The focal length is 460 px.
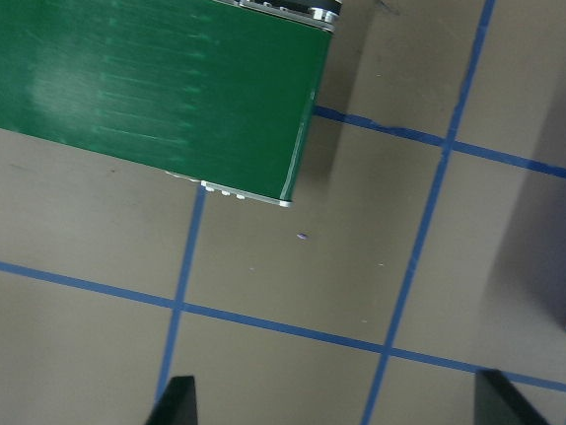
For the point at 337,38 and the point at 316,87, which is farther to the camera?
the point at 337,38

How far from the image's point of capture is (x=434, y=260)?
49.5 centimetres

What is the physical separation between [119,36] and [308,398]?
0.424 meters

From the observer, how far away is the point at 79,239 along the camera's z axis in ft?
1.618

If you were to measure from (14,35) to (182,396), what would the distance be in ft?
1.243

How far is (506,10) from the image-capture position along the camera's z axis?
1.457 ft

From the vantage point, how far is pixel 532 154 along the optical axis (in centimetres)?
47.2

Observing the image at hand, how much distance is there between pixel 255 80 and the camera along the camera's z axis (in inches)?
15.37

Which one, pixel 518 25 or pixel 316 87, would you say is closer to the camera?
pixel 316 87

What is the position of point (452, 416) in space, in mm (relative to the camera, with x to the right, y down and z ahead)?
(200, 242, 533)

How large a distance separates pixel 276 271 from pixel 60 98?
0.869 ft

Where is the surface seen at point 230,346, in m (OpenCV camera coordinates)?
(-0.059, 0.151, 0.516)

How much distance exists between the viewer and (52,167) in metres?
0.478

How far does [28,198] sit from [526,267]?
0.540 m

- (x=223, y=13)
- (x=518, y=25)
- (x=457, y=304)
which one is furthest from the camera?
(x=457, y=304)

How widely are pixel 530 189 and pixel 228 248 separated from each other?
1.082 ft

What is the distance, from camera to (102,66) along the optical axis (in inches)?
15.35

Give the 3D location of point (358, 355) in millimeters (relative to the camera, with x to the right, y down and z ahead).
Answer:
(86, 163, 518)

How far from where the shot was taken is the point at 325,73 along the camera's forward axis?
45.7 cm

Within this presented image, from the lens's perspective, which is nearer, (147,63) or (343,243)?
(147,63)

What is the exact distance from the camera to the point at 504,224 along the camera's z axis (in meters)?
0.487

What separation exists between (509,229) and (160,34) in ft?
1.313

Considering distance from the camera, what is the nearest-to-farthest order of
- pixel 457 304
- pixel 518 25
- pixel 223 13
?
pixel 223 13 → pixel 518 25 → pixel 457 304
